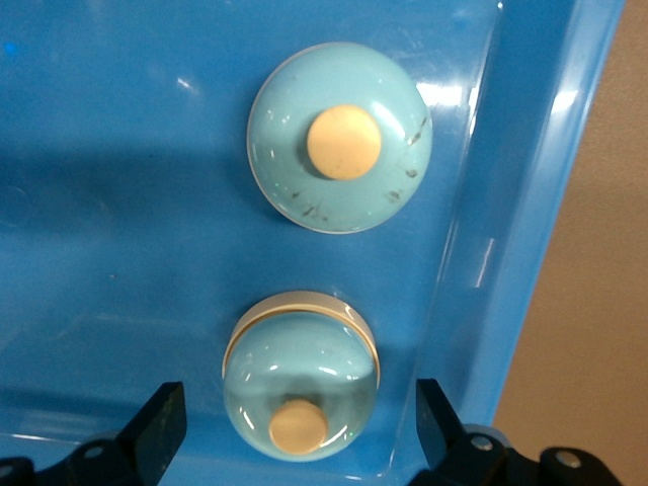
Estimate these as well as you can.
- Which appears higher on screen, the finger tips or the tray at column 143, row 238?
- the tray at column 143, row 238
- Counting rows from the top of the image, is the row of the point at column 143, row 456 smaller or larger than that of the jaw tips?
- larger
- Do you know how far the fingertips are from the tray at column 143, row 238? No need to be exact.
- approx. 3 inches
